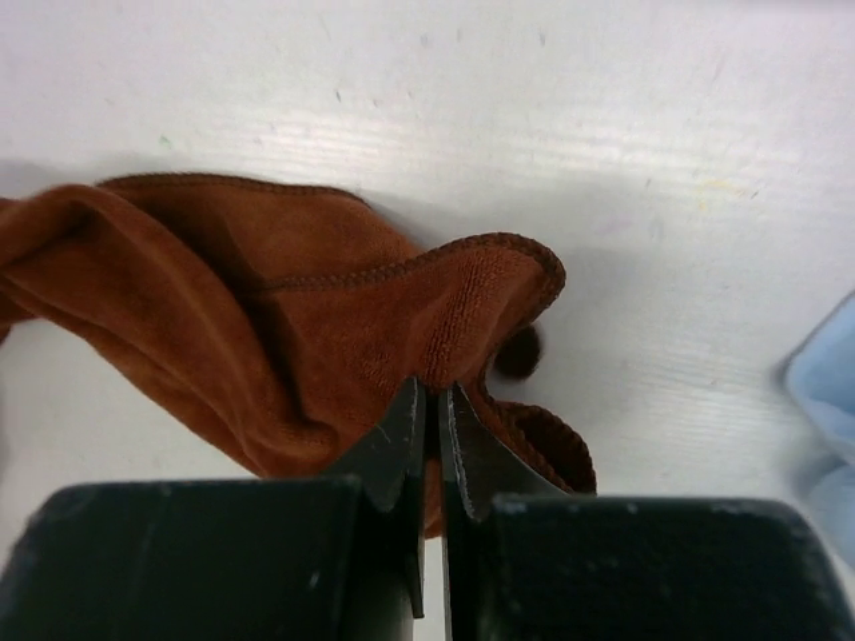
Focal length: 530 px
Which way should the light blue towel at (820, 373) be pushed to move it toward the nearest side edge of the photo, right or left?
right
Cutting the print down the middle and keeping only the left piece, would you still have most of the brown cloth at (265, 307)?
yes
